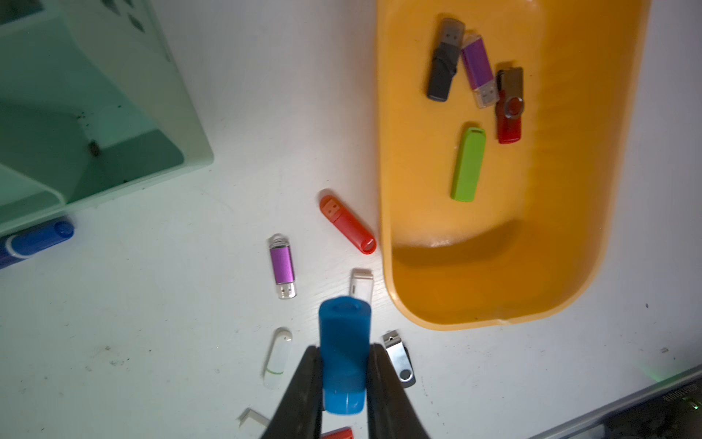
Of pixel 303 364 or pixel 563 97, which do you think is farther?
pixel 563 97

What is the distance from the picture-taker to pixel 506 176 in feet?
0.733

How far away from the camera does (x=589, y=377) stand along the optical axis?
294mm

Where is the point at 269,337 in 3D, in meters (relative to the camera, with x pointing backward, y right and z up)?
(-0.238, -0.077, -0.109)

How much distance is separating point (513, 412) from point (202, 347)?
0.357 metres

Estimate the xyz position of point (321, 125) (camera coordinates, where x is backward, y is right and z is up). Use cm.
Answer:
(-20.0, -2.2, 7.0)

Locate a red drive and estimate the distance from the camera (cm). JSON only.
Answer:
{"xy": [347, 223], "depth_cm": 21.2}

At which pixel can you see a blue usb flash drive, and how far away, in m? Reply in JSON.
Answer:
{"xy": [343, 364], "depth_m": 0.084}

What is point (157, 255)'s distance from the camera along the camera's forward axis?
21.0 centimetres

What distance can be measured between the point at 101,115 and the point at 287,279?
181 mm

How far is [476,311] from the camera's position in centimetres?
19.5

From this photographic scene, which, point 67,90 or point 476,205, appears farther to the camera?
point 476,205

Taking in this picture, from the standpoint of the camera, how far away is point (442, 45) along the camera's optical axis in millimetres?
187

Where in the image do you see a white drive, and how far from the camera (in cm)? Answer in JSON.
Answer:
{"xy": [361, 283], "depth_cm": 22.7}

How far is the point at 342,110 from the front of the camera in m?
0.199

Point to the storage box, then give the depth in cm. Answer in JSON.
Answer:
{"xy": [494, 273], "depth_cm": 23.5}

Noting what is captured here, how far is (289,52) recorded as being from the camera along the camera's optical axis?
18.7 centimetres

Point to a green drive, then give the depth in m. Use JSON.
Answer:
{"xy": [469, 164], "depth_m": 0.208}

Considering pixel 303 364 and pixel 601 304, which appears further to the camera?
pixel 601 304

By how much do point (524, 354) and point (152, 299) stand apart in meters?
0.383

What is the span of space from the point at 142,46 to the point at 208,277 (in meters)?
0.163

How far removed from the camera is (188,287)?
0.219 m
